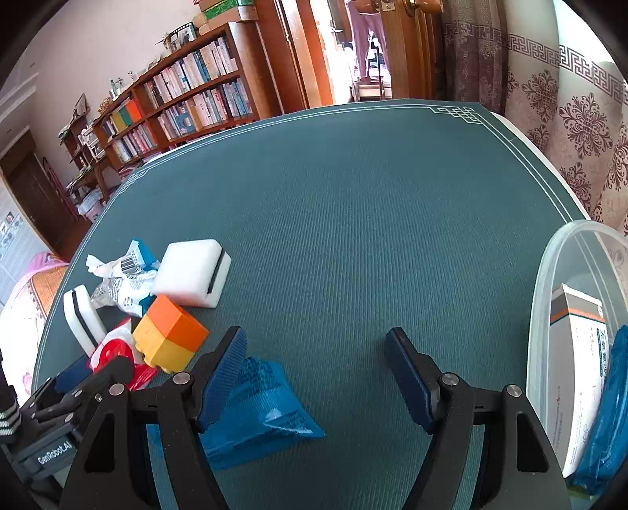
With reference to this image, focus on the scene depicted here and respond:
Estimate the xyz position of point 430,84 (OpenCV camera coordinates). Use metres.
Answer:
(0.313, -0.491, 0.462)

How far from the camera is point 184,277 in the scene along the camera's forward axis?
0.146m

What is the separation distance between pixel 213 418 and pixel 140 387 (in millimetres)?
107

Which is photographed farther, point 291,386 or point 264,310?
point 264,310

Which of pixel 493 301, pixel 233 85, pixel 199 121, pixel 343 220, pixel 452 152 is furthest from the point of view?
pixel 199 121

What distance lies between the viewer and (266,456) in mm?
96

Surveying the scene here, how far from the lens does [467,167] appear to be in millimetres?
191

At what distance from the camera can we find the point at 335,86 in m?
2.031

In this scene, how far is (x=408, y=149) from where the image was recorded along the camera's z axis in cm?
22.4

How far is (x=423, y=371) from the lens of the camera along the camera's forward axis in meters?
0.077

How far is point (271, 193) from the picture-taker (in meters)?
0.223

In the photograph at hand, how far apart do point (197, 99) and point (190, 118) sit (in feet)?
0.468

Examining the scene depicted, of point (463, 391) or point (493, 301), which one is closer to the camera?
point (463, 391)

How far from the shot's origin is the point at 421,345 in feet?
0.382

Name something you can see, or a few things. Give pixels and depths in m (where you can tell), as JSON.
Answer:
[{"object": "clear plastic bowl", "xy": [549, 283]}, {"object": "white box", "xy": [577, 353]}, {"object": "blue packet", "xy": [255, 408], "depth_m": 0.097}]

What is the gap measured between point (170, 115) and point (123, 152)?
76.9cm

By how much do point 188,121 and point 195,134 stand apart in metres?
0.100

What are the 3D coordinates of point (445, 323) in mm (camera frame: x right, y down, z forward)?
(74, 33, 120)
